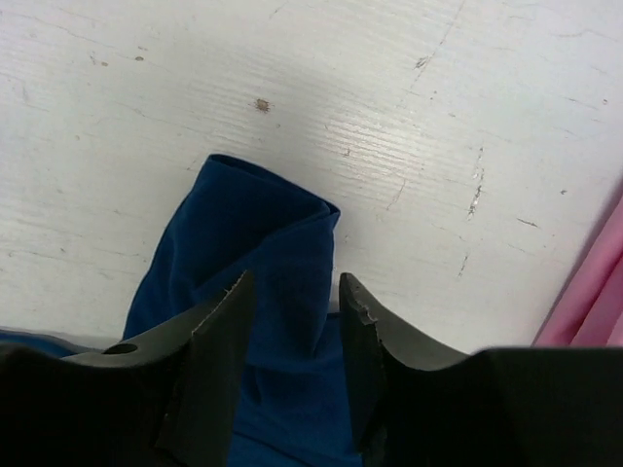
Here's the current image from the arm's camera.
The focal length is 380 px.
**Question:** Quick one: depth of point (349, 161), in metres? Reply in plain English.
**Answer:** Close to 0.179 metres.

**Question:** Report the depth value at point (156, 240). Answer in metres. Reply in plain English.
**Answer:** Depth: 0.184 metres.

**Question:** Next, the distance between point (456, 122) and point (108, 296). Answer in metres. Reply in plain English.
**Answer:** Roughly 0.189 metres in a straight line.

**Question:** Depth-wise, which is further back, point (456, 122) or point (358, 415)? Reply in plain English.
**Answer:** It would be point (456, 122).

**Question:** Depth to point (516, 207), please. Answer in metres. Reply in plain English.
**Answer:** Approximately 0.190 metres.

